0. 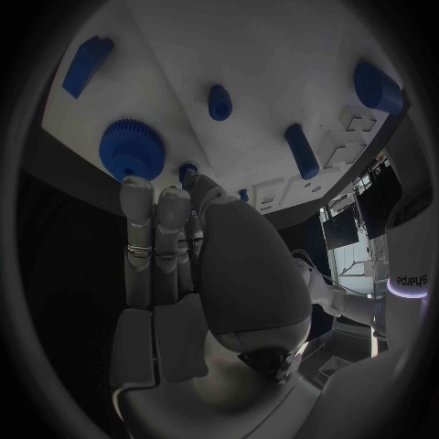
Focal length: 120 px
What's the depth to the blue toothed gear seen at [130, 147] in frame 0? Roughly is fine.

0.08 m

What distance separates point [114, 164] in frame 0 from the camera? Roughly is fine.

0.08 m

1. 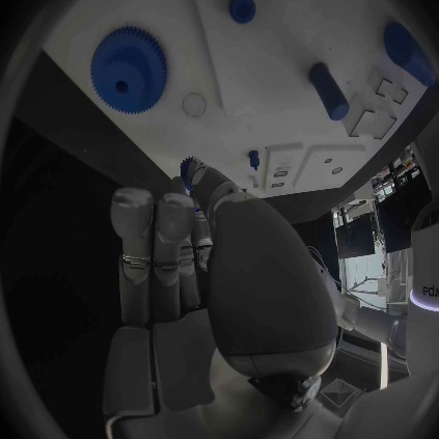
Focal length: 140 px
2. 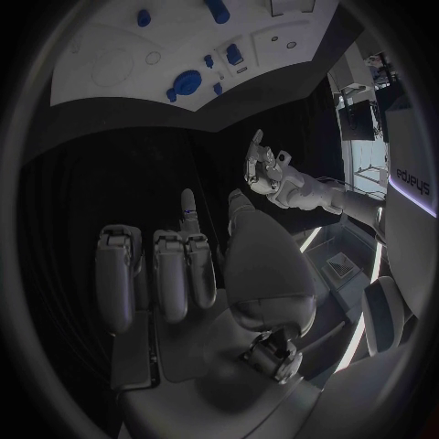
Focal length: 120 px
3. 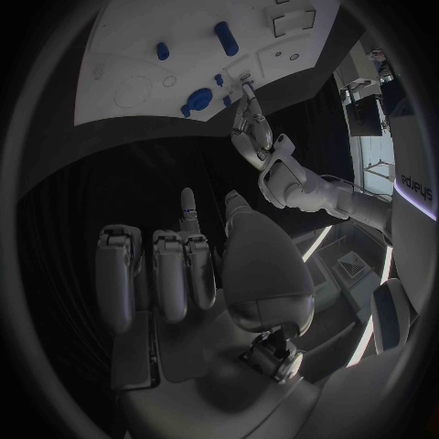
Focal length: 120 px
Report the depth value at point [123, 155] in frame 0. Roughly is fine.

0.07 m

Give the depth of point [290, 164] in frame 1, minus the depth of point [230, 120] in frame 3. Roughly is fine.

-0.29 m

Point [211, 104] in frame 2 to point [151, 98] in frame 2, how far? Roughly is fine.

0.22 m

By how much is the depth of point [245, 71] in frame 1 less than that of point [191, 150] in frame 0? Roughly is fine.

0.03 m

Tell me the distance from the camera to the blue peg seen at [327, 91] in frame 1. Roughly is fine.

0.06 m

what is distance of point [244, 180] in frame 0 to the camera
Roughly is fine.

0.18 m

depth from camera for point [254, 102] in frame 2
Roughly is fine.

0.44 m

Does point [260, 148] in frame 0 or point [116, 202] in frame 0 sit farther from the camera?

point [116, 202] in frame 0

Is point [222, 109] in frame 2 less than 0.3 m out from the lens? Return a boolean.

false

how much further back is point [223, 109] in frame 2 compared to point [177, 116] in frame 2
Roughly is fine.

0.09 m

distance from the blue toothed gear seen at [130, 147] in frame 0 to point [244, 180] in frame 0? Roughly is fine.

0.15 m

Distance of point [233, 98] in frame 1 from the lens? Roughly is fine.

0.10 m

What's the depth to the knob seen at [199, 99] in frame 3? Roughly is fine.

0.22 m

